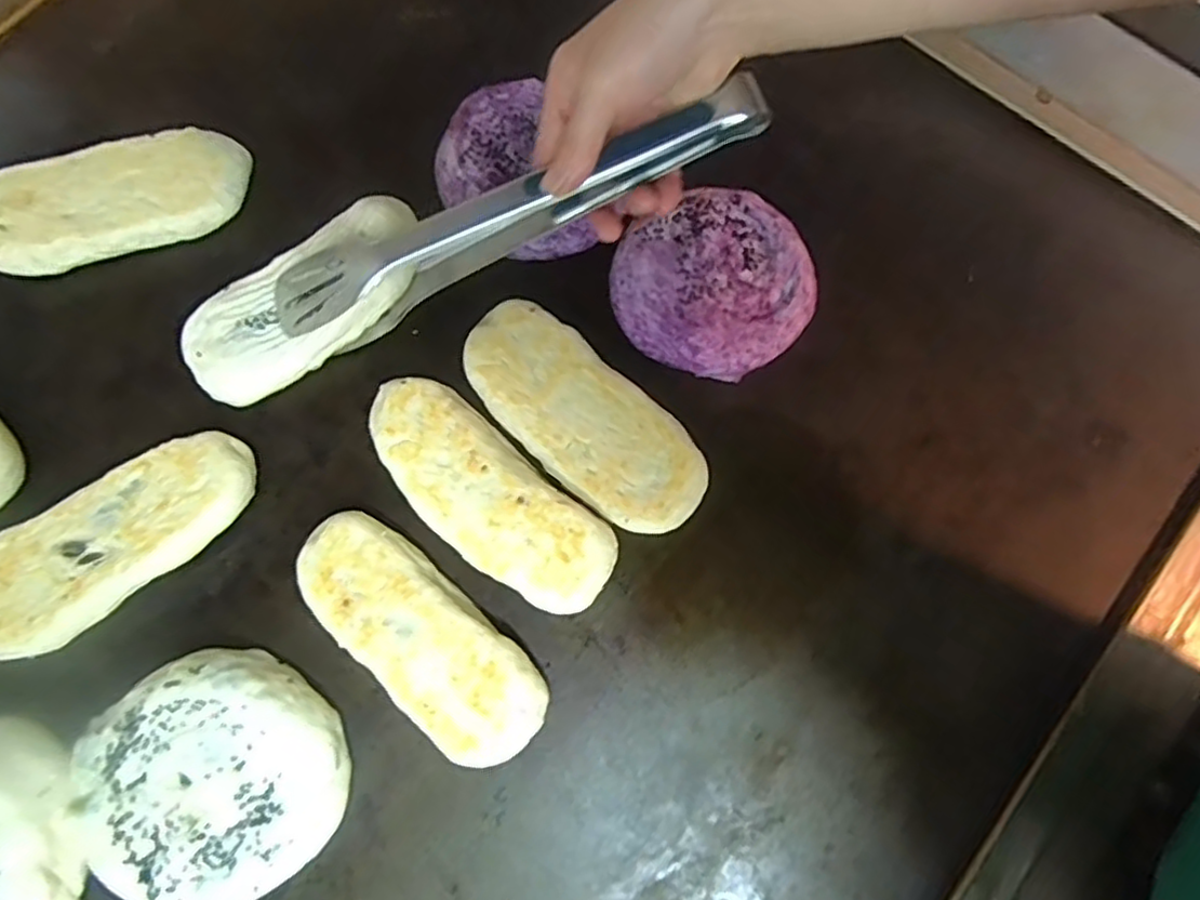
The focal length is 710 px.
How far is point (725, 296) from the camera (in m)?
0.40
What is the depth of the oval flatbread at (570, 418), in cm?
39.3
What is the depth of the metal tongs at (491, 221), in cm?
38.5
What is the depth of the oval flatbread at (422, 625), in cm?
36.4
